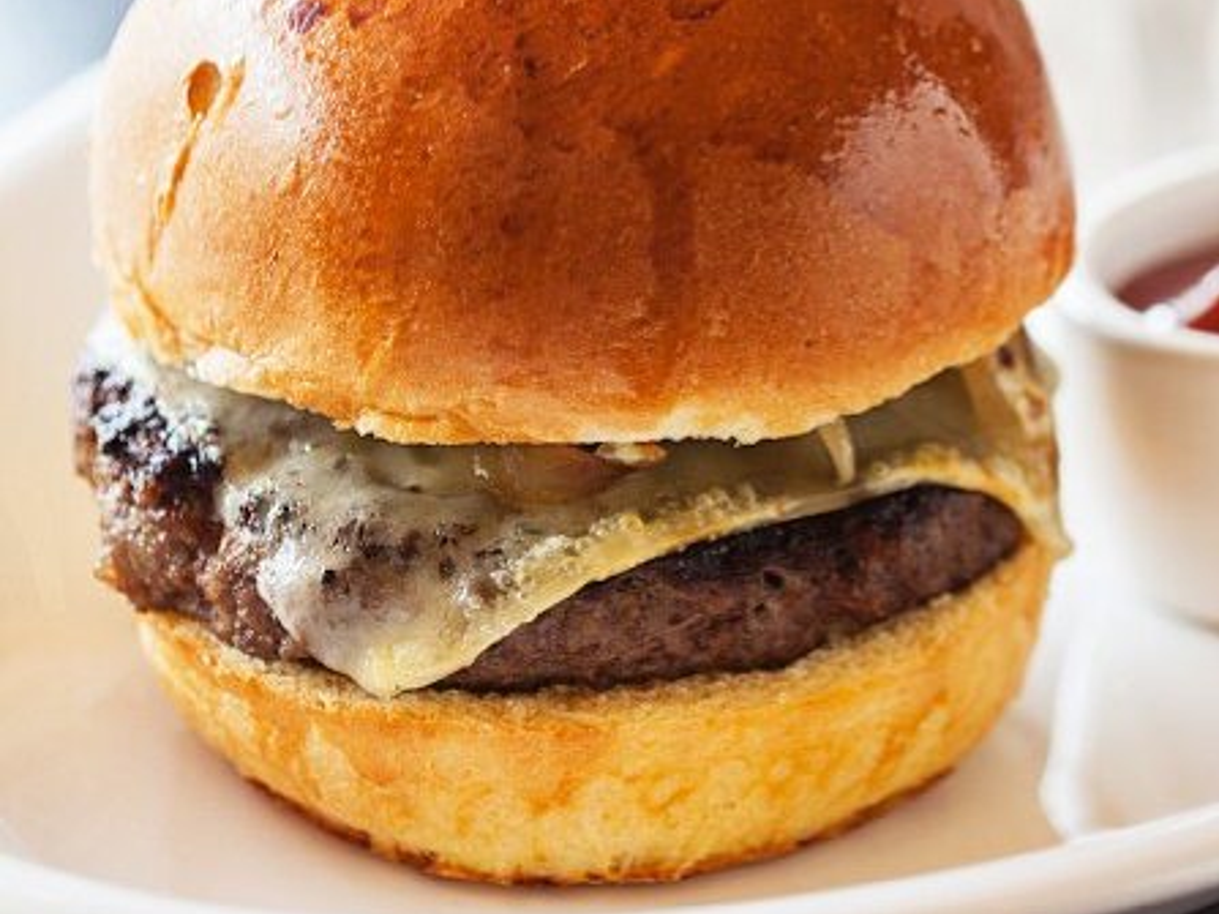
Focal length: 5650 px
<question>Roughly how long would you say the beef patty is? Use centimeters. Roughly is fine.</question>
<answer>9</answer>
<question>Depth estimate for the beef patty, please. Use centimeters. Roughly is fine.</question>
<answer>60</answer>
